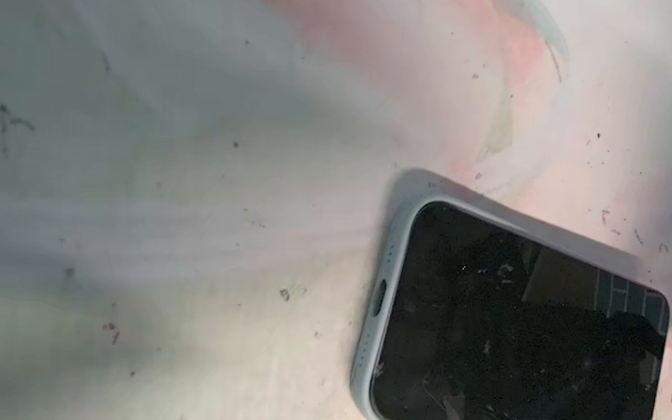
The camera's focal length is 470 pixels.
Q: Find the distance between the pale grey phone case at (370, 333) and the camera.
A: 152 mm
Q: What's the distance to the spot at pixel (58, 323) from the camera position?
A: 128 mm
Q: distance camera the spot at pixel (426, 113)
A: 167 mm
